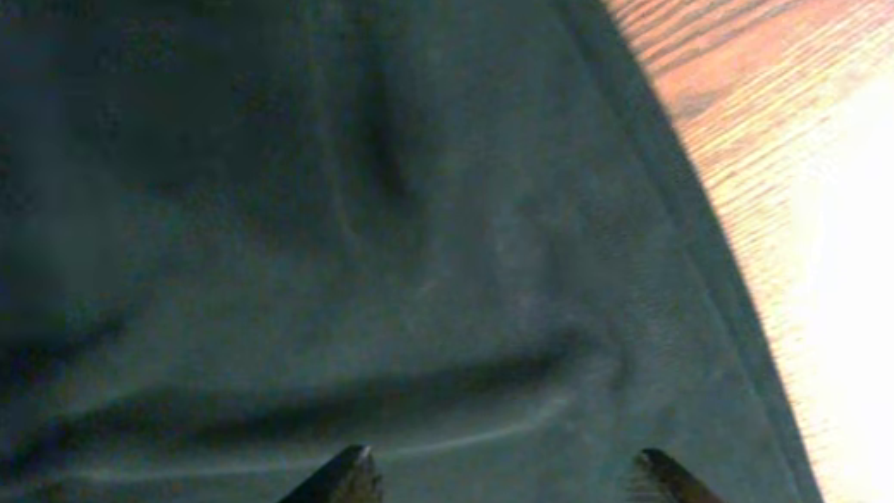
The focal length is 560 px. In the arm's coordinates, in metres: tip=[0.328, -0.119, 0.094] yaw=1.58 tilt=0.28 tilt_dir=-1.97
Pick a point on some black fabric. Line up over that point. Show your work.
Black fabric: at (340, 229)
Where the gripper would land: (581, 279)
Offset right in the picture: about -0.091 m
Offset up in the picture: about 0.011 m
Picture right, in the arm's axes = (cos(yaw), sin(yaw)) = (cos(1.58), sin(1.58)) = (-0.009, 1.000)
Picture up, in the arm's axes = (-sin(yaw), cos(yaw)) = (-1.000, -0.009)
Move = offset right * picture right + offset up * picture up = -0.091 * (-0.009, 1.000) + 0.011 * (-1.000, -0.009) = (-0.010, -0.091) m
New position = tip + move = (0.328, -0.119) + (-0.010, -0.091) = (0.318, -0.210) m
Distance to move = sqrt((-0.010)^2 + (-0.091)^2) = 0.092 m
Lined up to begin with (within 0.02 m)? 0.092 >= 0.02, so no
